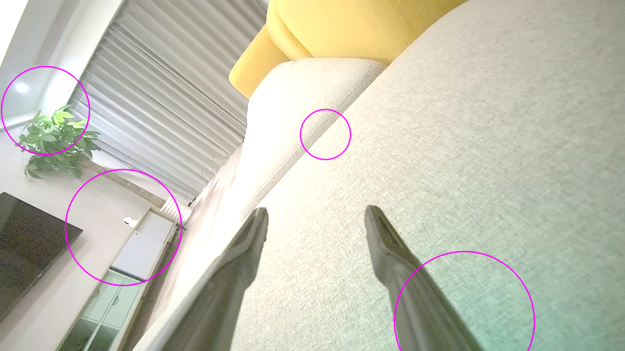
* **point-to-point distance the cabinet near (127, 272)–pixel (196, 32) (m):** 2.88
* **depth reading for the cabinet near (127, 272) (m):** 2.09
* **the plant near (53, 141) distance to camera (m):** 2.41
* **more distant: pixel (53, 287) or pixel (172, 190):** pixel (172, 190)
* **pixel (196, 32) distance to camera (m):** 2.96
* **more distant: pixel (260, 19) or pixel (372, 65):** pixel (260, 19)
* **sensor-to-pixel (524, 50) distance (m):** 0.19
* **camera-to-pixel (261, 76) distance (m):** 2.61
